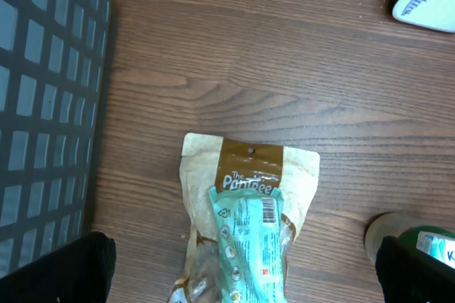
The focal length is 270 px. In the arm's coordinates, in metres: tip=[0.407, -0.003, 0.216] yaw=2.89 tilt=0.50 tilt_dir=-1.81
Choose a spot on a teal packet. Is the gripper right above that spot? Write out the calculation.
Teal packet: at (248, 209)
Going straight down, the gripper lands at: (243, 192)
Error right in the picture ≈ 0.005 m
Error up in the picture ≈ -0.015 m
Picture right, in the arm's axes = (cos(yaw), sin(yaw)) = (cos(2.89), sin(2.89)) = (-0.969, 0.249)
Picture up, in the arm's axes = (-sin(yaw), cos(yaw)) = (-0.249, -0.969)
Move = error right × picture right + error up × picture up = 0.005 × (-0.969, 0.249) + (-0.015) × (-0.249, -0.969) = (-0.001, 0.016) m
Goal = tip + move = (0.407, -0.003) + (-0.001, 0.016) = (0.406, 0.013) m
Length of the move = √((-0.001)² + 0.016²) = 0.016 m
Lined up (within 0.02 m)? 0.016 < 0.02, so yes
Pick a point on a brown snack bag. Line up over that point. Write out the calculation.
Brown snack bag: at (227, 164)
Going straight down, the gripper lands at: (243, 192)
Error right in the picture ≈ -0.016 m
Error up in the picture ≈ 0.028 m
Picture right, in the arm's axes = (cos(yaw), sin(yaw)) = (cos(2.89), sin(2.89)) = (-0.969, 0.249)
Picture up, in the arm's axes = (-sin(yaw), cos(yaw)) = (-0.249, -0.969)
Move = error right × picture right + error up × picture up = -0.016 × (-0.969, 0.249) + 0.028 × (-0.249, -0.969) = (0.009, -0.031) m
Goal = tip + move = (0.407, -0.003) + (0.009, -0.031) = (0.416, -0.034) m
Length of the move = √(0.009² + (-0.031)²) = 0.032 m
Already lined up (within 0.02 m)? 0.032 ≥ 0.02, so no
